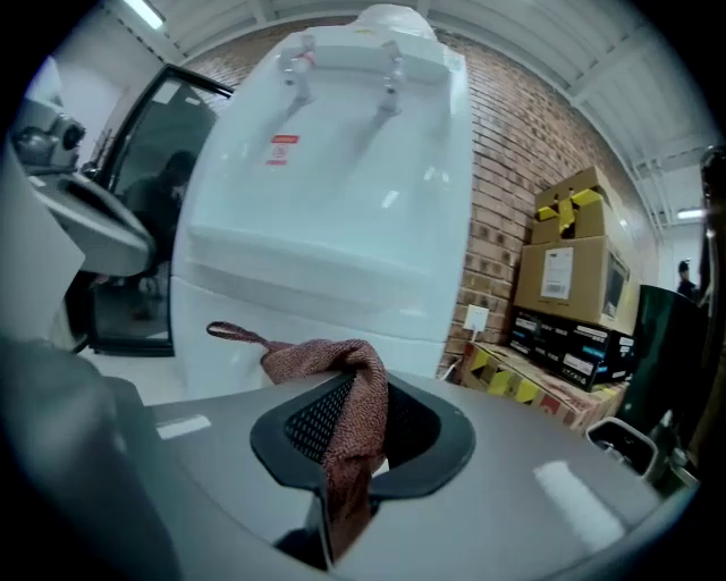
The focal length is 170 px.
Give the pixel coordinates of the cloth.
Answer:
(346,409)

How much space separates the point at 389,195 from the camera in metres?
0.158

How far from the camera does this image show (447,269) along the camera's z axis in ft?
0.453

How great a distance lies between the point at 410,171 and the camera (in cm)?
15.6

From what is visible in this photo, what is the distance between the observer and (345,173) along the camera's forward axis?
0.156 meters

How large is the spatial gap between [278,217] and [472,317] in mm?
640

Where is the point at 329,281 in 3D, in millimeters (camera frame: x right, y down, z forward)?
(-28, -3, 131)

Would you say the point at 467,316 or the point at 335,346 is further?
the point at 467,316

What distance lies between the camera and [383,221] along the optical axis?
159 mm

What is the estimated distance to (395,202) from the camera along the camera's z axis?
0.518 ft

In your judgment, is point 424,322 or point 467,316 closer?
point 424,322

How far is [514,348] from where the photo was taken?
497 mm

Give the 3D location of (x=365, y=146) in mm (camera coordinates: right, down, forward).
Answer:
(1, -149, 154)

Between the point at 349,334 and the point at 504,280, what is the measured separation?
0.677m

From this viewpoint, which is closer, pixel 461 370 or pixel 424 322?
pixel 424 322

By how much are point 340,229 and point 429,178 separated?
4.16 inches

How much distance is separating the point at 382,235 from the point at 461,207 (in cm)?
7.7

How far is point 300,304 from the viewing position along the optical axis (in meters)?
0.134
